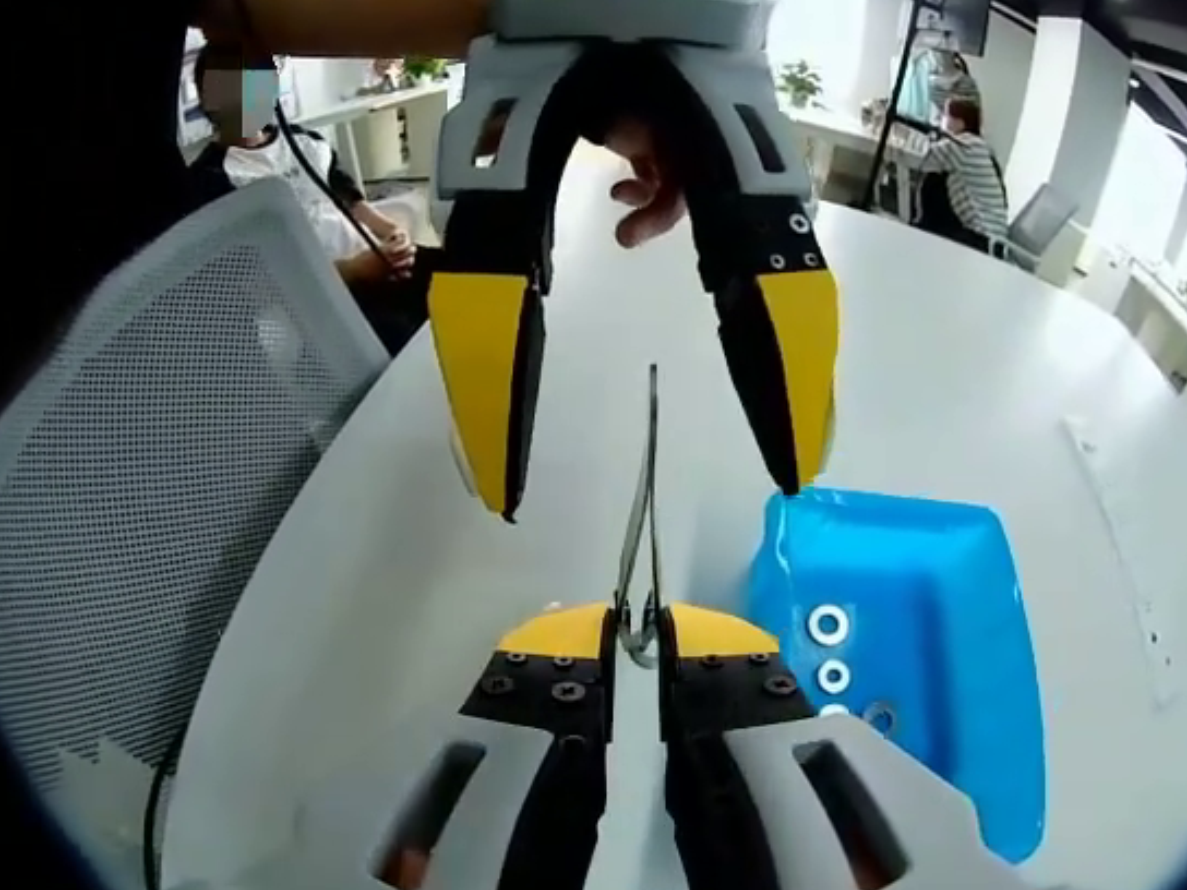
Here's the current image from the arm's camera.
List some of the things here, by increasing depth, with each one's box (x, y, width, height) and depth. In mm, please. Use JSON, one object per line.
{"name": "metal washer", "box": [862, 700, 35, 37], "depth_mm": 144}
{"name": "metal washer", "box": [816, 659, 35, 37], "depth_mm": 160}
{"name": "blue plastic tray", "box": [748, 489, 297, 373], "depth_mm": 163}
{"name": "green potted plant", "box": [777, 59, 46, 50], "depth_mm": 2330}
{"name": "green potted plant", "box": [401, 55, 46, 32], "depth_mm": 2529}

